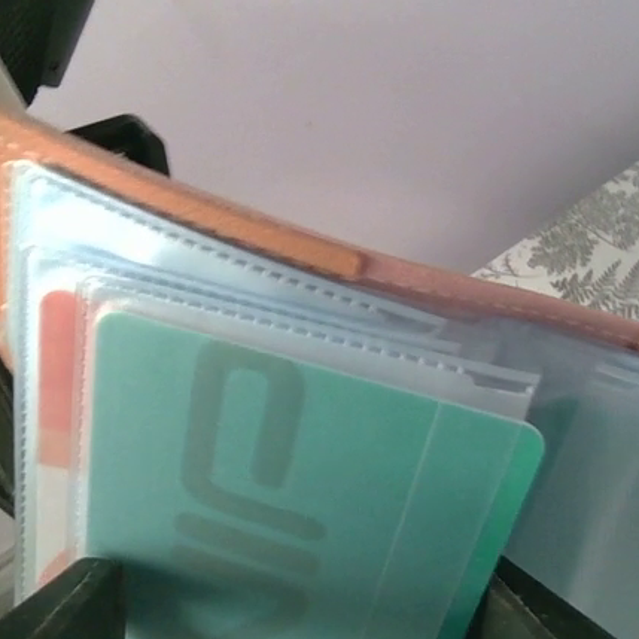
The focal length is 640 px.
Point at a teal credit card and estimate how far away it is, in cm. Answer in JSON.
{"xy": [307, 495], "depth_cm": 8.0}
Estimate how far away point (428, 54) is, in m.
0.52
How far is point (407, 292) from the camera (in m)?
0.07
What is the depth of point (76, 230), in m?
0.08
